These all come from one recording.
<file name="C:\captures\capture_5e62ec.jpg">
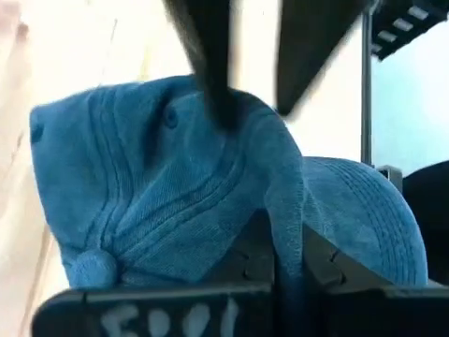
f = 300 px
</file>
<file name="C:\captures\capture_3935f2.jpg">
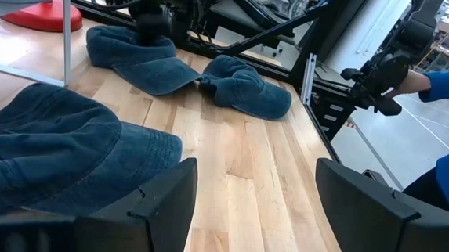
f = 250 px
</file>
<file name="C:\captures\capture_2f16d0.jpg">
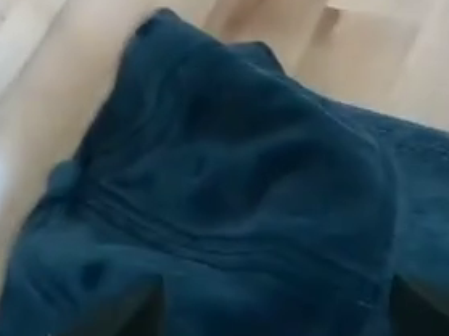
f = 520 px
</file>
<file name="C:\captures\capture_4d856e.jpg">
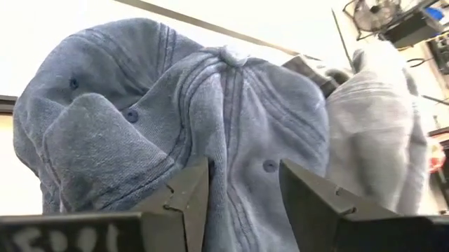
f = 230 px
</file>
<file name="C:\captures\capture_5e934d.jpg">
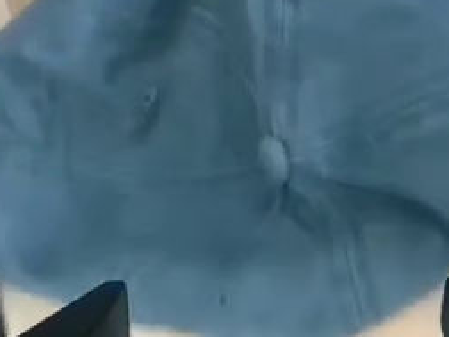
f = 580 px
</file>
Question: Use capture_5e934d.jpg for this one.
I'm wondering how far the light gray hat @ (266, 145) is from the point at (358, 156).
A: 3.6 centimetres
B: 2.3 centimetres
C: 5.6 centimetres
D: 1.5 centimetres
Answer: A

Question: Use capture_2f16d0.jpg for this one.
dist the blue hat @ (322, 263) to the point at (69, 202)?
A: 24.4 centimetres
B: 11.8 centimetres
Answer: B

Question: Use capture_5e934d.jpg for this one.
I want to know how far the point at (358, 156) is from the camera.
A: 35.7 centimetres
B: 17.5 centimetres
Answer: B

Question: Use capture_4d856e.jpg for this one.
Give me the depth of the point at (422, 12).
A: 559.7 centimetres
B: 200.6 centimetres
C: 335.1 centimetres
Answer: C

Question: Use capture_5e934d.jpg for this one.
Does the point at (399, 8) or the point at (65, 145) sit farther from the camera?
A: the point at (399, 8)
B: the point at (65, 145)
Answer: B

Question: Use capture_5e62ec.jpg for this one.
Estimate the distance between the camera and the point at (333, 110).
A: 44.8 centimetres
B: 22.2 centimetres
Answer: A

